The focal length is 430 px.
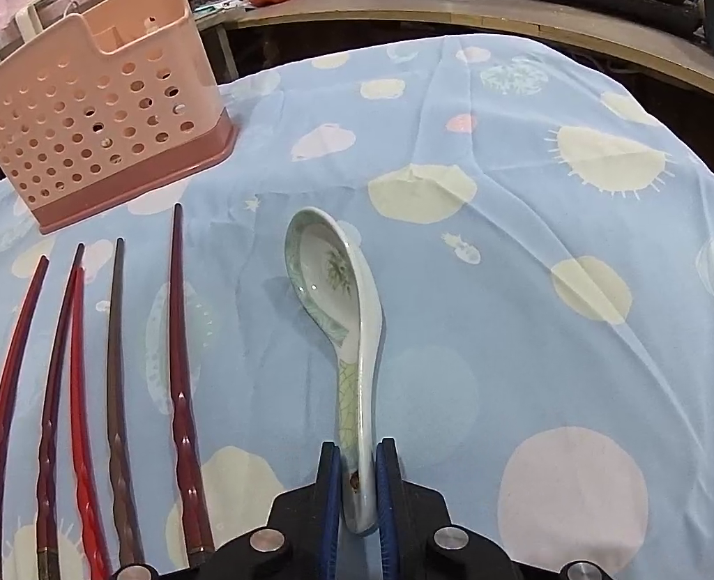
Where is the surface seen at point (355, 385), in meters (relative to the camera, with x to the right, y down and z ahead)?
(0.000, 0.030, 0.134)

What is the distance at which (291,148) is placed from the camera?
0.27 metres

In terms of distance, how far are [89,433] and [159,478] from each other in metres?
0.05

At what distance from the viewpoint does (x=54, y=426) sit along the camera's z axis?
0.498 ft

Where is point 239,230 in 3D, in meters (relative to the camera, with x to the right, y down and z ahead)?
(-0.059, -0.031, 0.213)

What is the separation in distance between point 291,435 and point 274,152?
0.643 ft

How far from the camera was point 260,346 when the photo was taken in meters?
0.16

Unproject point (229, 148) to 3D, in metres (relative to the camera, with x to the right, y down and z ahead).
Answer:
(-0.090, -0.103, 0.289)

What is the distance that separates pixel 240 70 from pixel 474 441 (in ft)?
3.10

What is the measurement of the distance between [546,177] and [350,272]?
0.371 ft

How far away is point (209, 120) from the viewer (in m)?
0.27

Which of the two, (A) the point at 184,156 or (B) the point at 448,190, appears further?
(A) the point at 184,156

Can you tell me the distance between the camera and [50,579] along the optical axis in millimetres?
102

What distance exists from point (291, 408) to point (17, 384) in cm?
16.6

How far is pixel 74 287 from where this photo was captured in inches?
8.54

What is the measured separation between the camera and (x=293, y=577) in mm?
64

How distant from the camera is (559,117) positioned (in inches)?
9.15

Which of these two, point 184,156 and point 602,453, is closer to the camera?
point 602,453

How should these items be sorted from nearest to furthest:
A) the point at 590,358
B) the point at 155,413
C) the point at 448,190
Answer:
1. the point at 590,358
2. the point at 155,413
3. the point at 448,190

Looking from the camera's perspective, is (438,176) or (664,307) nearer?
(664,307)

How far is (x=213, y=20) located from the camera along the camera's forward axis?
0.66m

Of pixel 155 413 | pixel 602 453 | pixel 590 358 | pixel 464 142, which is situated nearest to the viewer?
pixel 602 453

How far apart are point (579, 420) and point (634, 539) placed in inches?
1.63
